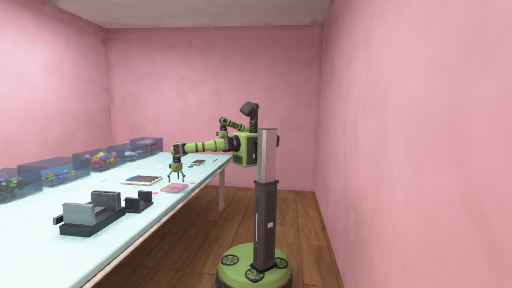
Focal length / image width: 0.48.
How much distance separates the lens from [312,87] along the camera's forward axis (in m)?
4.120

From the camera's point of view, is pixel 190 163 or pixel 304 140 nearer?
pixel 190 163

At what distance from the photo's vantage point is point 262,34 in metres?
4.112

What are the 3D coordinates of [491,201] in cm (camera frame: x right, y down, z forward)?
(55.8, 13.6, 60.3)

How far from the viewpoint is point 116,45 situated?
4.451m

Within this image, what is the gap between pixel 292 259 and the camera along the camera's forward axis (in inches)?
92.48

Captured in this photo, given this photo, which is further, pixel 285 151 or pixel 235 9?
pixel 285 151

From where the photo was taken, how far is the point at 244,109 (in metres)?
1.751

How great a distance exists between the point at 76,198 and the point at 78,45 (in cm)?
321.1

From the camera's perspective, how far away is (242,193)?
13.621 feet

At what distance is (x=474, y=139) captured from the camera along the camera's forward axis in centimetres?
66.6

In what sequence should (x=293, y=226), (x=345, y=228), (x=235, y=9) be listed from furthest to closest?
(x=235, y=9) → (x=293, y=226) → (x=345, y=228)

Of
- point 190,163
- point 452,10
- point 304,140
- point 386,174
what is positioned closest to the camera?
point 452,10

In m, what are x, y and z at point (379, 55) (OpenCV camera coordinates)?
(0.685, -0.491, 1.412)

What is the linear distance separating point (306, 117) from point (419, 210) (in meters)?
3.347

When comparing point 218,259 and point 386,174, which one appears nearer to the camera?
point 386,174

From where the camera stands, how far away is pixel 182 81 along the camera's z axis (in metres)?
4.384

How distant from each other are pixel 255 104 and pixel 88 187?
143.2 centimetres

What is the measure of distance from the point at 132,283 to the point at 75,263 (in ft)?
3.835

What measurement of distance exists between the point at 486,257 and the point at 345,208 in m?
1.485

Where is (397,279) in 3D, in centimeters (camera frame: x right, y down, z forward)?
(60.0, 57.5, 108.0)

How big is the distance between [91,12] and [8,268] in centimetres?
389.0

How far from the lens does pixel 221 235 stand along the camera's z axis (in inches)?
108.75
